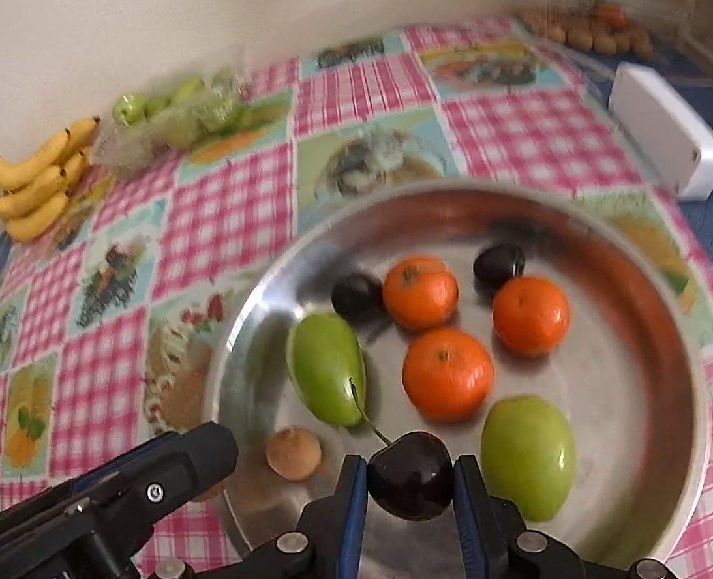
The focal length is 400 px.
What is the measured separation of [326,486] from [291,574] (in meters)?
0.116

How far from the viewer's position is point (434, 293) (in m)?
0.179

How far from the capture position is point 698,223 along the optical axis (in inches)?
7.37

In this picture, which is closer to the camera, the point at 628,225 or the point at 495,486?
the point at 495,486

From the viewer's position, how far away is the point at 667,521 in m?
0.097

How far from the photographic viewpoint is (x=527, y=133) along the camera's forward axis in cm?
25.8

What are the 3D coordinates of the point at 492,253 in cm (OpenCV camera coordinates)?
(6.6, -1.9, 19.0)

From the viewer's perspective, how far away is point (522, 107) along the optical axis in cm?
27.4

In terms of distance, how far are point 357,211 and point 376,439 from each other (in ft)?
0.388

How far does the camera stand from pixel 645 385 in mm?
145

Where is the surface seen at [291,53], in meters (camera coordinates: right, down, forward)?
(-0.085, -0.290, 0.423)

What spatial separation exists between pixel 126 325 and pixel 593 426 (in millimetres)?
313

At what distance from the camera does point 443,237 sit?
217mm

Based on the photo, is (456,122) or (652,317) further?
(456,122)

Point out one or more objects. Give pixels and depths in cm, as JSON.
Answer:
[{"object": "wide metal plate", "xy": [655, 322], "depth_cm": 14.5}, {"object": "long green fruit", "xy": [329, 368], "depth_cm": 17.1}, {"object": "dark cherry", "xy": [412, 475], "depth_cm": 10.2}]

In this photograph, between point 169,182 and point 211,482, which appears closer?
point 211,482

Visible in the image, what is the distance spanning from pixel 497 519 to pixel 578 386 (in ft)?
0.367

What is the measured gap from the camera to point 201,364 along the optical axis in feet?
0.758
